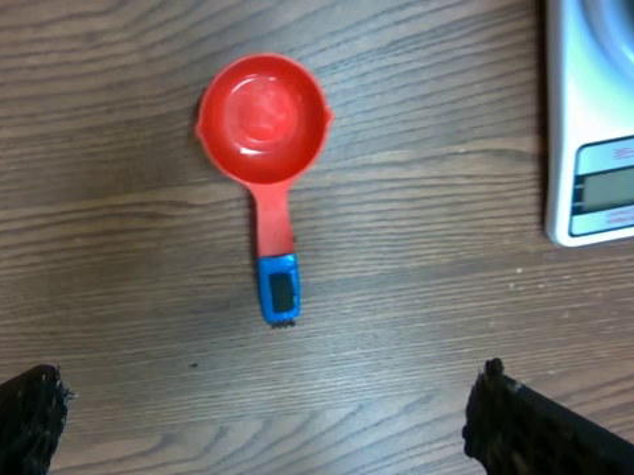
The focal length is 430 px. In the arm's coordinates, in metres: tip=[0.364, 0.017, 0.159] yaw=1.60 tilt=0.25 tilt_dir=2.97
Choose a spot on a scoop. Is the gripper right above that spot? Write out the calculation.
Scoop: at (272, 217)
Spot straight below the gripper: (258, 244)
Error right in the image ≈ 0.007 m
Error up in the image ≈ 0.017 m
Image right, in the arm's axes = (cos(yaw), sin(yaw)) = (cos(1.60), sin(1.60)) = (-0.029, 1.000)
Image up, in the arm's axes = (-sin(yaw), cos(yaw)) = (-1.000, -0.029)
Move = error right × image right + error up × image up = 0.007 × (-0.029, 1.000) + 0.017 × (-1.000, -0.029) = (-0.017, 0.007) m
Target = tip + move = (0.364, 0.017) + (-0.017, 0.007) = (0.347, 0.024) m
Length of the move = √((-0.017)² + 0.007²) = 0.018 m
Lined up (within 0.02 m)? 0.018 < 0.02, so yes
